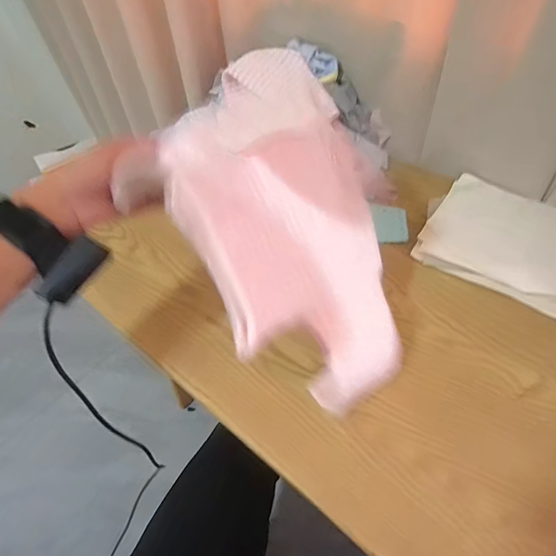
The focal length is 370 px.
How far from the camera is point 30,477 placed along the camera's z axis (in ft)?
3.770

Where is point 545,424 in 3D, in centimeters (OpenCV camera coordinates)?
(30.4, 16.6, 41.7)

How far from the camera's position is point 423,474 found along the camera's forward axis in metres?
0.401

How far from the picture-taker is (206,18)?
767mm

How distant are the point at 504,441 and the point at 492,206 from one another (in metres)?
0.385

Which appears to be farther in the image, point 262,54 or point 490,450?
point 262,54

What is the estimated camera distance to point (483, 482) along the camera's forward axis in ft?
1.270

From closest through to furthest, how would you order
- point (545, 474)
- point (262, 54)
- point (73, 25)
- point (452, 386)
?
point (545, 474) < point (452, 386) < point (262, 54) < point (73, 25)

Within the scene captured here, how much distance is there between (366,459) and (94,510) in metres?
1.099

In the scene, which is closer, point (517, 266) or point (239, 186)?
point (239, 186)

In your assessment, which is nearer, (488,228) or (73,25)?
(488,228)

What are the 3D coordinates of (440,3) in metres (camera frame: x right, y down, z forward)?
(0.238, -0.403, 0.540)

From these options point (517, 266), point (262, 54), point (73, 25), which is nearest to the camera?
point (517, 266)

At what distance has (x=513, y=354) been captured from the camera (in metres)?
0.479

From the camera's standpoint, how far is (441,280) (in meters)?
0.552

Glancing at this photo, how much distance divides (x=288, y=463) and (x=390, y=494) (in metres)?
0.112

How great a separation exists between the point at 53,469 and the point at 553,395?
1.353 metres

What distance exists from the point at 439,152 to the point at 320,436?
539mm

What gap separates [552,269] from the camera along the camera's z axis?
530 millimetres

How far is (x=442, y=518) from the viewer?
0.374m

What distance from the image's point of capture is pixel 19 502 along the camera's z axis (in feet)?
3.656

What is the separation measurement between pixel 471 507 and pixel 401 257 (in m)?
0.334

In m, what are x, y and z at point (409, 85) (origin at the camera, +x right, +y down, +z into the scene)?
(0.231, -0.338, 0.648)
